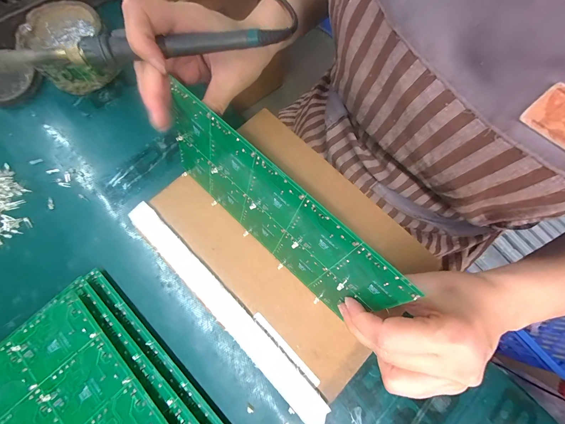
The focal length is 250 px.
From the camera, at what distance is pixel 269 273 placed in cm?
25.0

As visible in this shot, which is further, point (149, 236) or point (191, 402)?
point (149, 236)

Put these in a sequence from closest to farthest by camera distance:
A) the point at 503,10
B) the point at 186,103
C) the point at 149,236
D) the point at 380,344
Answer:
the point at 503,10
the point at 380,344
the point at 186,103
the point at 149,236

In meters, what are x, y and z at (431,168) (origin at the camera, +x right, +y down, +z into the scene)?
(0.115, -0.034, 0.195)

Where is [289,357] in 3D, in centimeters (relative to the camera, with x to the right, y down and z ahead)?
(0.6, 12.9, 22.4)

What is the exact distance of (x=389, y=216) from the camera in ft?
0.936

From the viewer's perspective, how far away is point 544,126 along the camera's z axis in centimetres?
13.1

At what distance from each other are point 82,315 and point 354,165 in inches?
12.04

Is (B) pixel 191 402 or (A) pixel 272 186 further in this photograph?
(B) pixel 191 402

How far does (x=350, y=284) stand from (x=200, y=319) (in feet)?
0.475

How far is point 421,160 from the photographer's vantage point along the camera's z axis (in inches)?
7.83

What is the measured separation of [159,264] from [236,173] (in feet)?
0.412

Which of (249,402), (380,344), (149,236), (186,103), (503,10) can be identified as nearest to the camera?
(503,10)

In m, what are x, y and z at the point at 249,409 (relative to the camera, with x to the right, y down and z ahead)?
(-0.028, 0.168, 0.215)

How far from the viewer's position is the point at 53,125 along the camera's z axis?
11.32 inches

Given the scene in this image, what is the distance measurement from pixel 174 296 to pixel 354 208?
206 millimetres

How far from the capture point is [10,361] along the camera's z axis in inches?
7.71

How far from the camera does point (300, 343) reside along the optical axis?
9.11 inches

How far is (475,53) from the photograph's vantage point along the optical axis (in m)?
0.138

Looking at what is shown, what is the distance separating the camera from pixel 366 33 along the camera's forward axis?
0.589ft

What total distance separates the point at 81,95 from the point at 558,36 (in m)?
0.414

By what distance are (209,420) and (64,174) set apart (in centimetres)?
28.2

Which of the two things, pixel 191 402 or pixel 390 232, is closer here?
pixel 191 402
